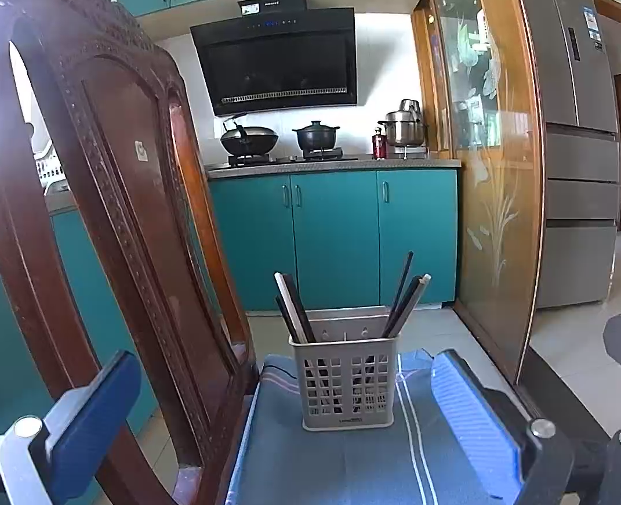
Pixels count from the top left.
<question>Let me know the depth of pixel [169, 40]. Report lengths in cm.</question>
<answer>I'd estimate 198.6 cm.</answer>
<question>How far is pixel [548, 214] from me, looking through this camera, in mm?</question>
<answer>Roughly 1544 mm.</answer>
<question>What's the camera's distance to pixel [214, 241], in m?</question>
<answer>0.518 m or so.</answer>
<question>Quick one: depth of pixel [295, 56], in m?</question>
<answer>Approximately 1.801 m.</answer>
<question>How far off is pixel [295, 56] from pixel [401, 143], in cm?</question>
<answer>roughly 79.3 cm</answer>
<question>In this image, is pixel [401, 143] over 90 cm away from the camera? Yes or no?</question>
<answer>Yes.</answer>
